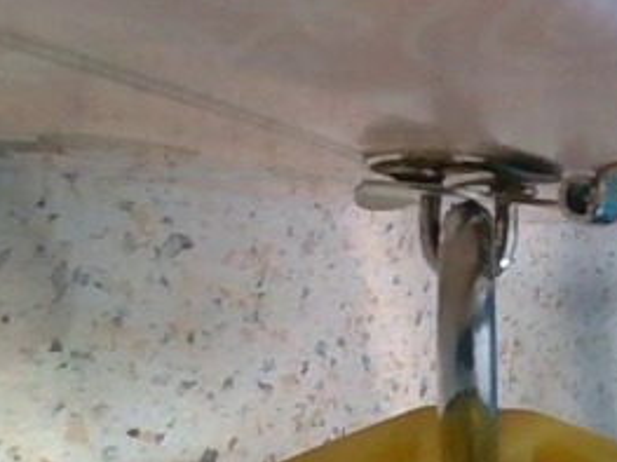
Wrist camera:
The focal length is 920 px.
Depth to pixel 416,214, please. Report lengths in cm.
20.0

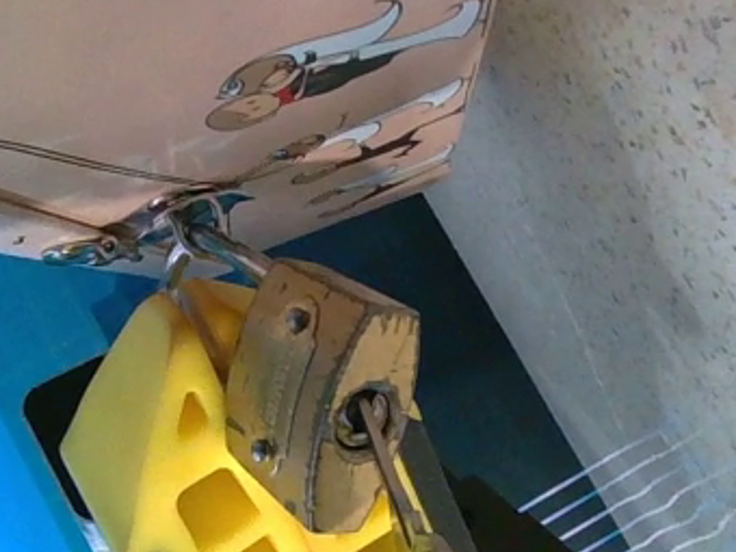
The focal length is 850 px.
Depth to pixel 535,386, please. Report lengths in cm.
64.2

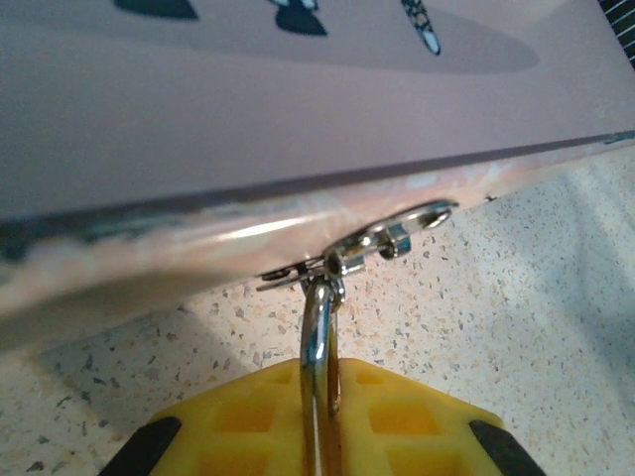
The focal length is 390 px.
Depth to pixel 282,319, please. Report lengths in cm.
12.2

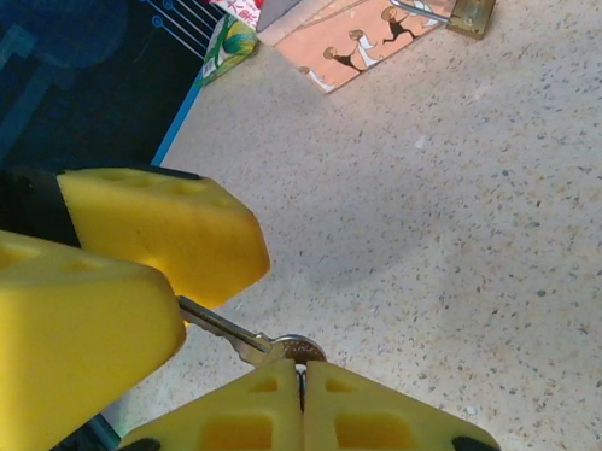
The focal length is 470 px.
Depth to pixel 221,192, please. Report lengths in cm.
12.5

